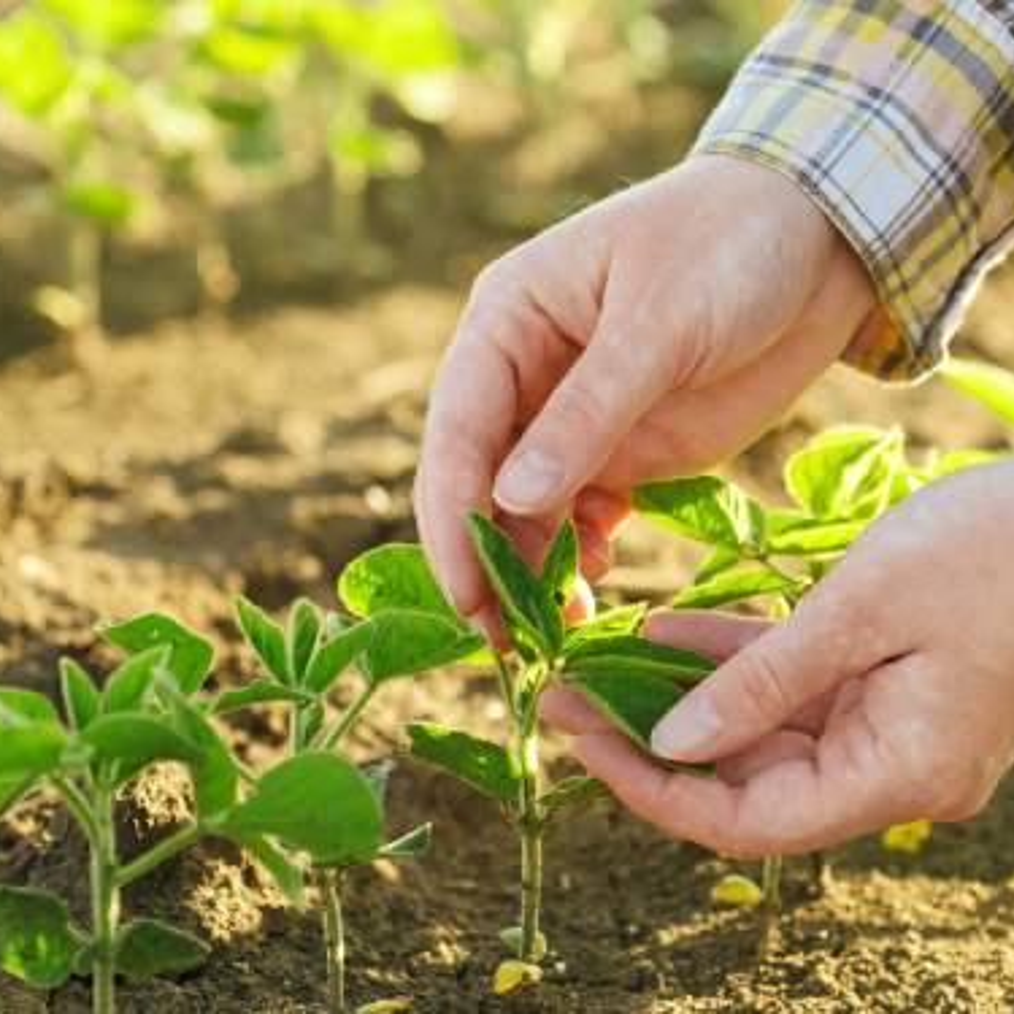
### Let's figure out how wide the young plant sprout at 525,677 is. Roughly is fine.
About 76 millimetres across.

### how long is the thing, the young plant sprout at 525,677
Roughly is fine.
Roughly 115 millimetres.

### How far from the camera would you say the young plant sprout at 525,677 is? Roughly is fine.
It's 509 millimetres away.

